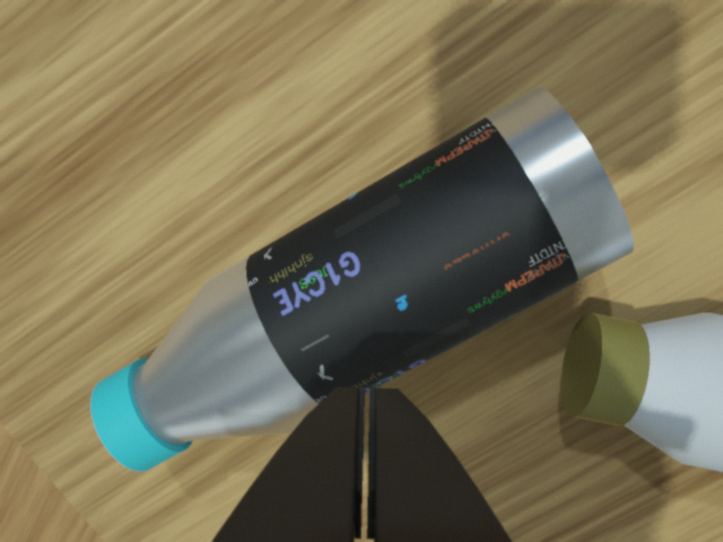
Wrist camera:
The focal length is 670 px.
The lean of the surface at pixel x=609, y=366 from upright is 67 degrees.
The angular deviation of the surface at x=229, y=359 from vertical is 74 degrees.
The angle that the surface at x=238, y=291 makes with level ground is 53 degrees.
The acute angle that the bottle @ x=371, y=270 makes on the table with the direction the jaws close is 32 degrees.
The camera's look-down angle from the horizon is 75 degrees.
